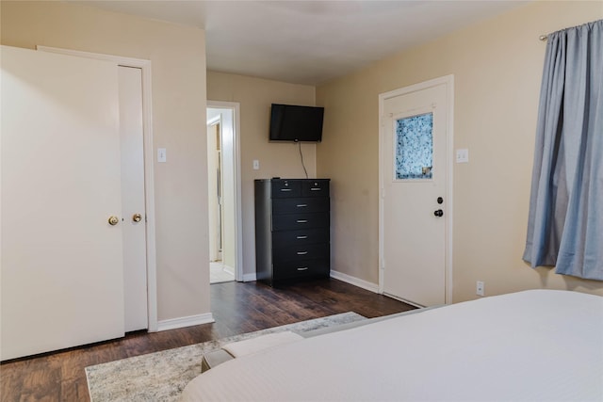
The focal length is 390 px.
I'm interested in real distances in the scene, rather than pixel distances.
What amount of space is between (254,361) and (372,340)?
1.23 ft

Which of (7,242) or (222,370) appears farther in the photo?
(7,242)

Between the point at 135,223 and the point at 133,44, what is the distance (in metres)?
1.31

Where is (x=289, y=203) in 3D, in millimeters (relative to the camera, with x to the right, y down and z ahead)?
(-130, 31, 4285)

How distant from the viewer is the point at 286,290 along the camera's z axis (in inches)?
162

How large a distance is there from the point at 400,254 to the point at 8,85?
327 centimetres

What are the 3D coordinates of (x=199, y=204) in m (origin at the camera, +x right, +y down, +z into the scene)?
(-0.82, 0.03, 3.10)

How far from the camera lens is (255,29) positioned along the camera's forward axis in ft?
10.1

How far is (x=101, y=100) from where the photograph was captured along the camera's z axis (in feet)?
8.64

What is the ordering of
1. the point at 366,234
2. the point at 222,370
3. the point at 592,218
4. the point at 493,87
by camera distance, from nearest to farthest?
the point at 222,370 < the point at 592,218 < the point at 493,87 < the point at 366,234

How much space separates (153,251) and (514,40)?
301 centimetres

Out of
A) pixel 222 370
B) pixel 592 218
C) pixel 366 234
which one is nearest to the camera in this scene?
pixel 222 370

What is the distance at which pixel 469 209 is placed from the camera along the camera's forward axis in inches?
119

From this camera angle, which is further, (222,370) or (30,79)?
(30,79)

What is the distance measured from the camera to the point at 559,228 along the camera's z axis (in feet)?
7.93

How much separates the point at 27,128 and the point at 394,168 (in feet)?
9.60

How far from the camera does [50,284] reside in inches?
98.8

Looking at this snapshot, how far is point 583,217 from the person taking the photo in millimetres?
2271

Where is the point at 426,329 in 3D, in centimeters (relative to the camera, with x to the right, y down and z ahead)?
(42, 43, 130)

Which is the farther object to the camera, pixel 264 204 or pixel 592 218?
pixel 264 204

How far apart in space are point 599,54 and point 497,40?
0.74 meters

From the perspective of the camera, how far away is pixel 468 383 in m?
0.94

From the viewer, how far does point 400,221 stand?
3.67 meters
